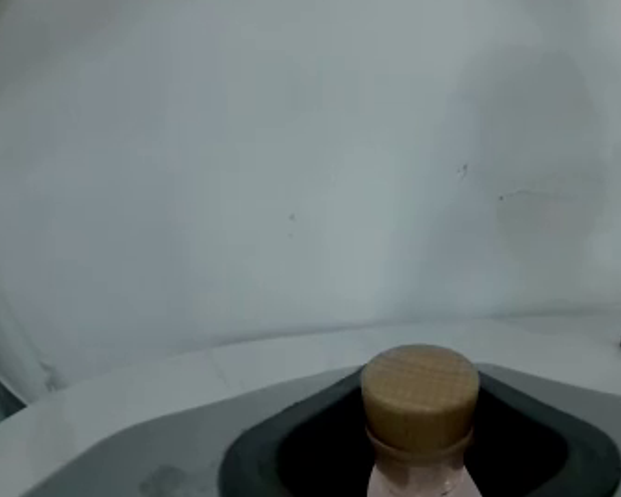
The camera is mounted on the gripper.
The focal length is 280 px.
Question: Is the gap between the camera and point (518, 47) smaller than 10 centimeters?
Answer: no

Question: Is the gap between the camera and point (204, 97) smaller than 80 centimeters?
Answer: yes

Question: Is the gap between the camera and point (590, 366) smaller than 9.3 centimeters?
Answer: no

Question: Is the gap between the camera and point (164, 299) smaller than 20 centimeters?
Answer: no

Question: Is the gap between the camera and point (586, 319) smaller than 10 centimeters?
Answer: no

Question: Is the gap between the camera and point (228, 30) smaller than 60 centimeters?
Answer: yes

